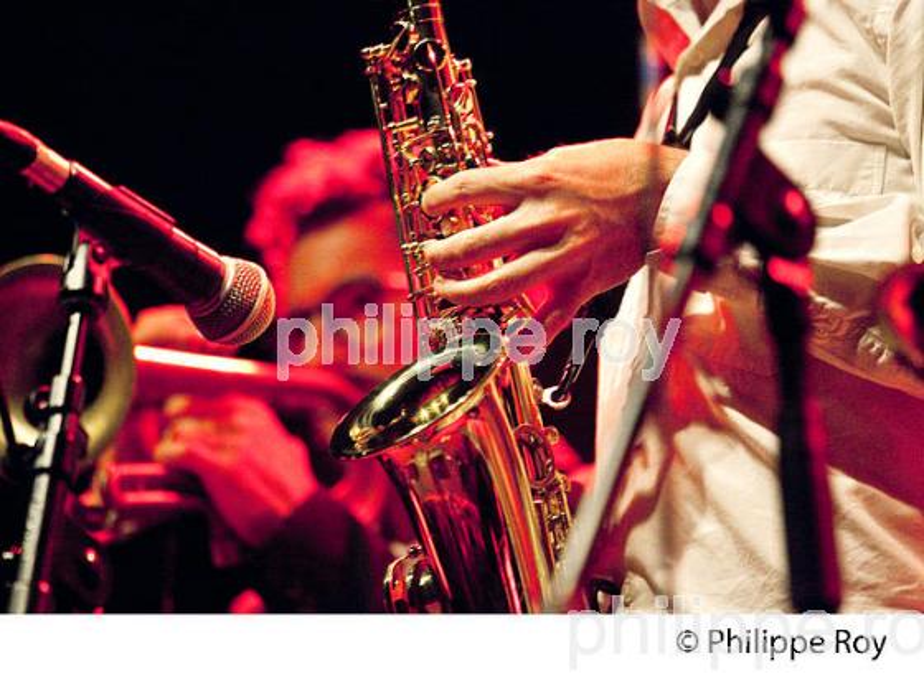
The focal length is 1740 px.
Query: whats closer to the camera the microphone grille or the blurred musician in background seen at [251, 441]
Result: microphone grille
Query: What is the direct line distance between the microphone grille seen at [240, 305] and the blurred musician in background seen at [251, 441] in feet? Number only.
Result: 2.8
